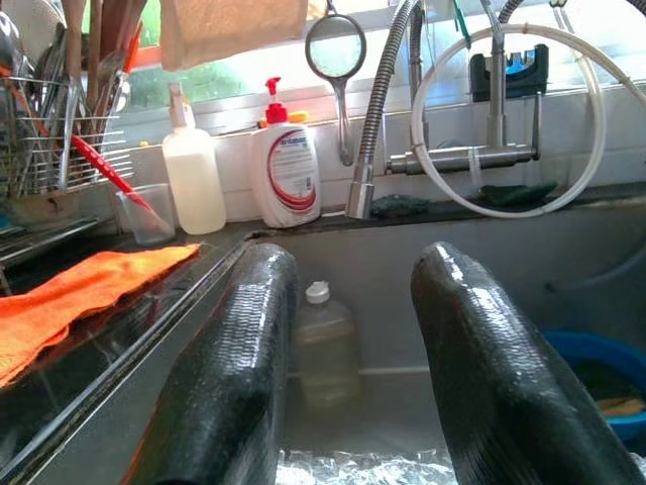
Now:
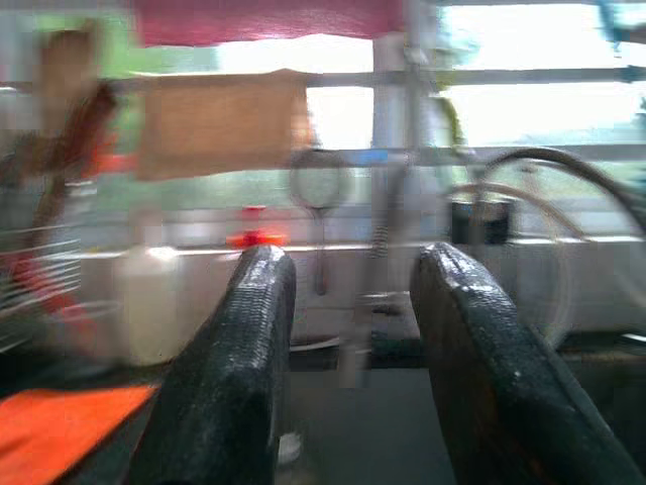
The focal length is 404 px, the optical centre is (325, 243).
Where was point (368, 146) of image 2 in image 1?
[386, 5]
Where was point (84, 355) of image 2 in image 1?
[146, 227]
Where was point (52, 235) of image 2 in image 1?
[104, 127]
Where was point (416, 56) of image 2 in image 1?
out of view
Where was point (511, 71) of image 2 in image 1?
out of view
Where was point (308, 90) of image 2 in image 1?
out of view
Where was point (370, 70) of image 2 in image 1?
out of view
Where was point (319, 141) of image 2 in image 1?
[333, 7]
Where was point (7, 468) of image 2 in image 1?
[97, 289]
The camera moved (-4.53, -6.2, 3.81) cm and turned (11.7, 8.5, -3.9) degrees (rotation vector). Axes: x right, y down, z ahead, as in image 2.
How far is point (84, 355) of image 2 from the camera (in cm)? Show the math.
Same point in image 1: (146, 227)
Lens distortion: small
Without the rotation = (146, 227) rotated by (-11.7, -8.5, 3.9) degrees = (65, 297)
Parallax in y = 297 - 355 = -58 px
Pixels from centre = 297 - 243 = 54 px
Depth = (focal length · move down - pixels from centre · move ahead) / parallax = (404 · (-6.2) - 54 · 3.81) / (-58) = (-2504.8 - 205.74) / (-58) = -2710.54 / (-58) = 46.7 cm
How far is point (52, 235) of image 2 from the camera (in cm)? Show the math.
Same point in image 1: (104, 127)
Lens distortion: small
Without the rotation = (104, 127) rotated by (-11.7, -8.5, 3.9) degrees = (37, 188)
Parallax in y = 188 - 235 = -47 px
Pixels from centre = 188 - 243 = -55 px
Depth = (focal length · move down - pixels from centre · move ahead) / parallax = (404 · (-6.2) - (-55) · 3.81) / (-47) = (-2504.8 - (-209.55)) / (-47) = -2295.25 / (-47) = 48.8 cm
